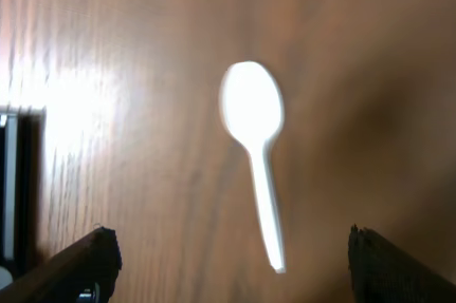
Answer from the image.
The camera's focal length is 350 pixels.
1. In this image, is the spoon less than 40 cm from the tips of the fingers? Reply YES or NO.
YES
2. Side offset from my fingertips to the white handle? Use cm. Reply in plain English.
Centering the tool tip on the white handle calls for a sideways translation of 2.7 cm to the right.
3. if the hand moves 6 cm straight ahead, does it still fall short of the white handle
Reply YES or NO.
YES
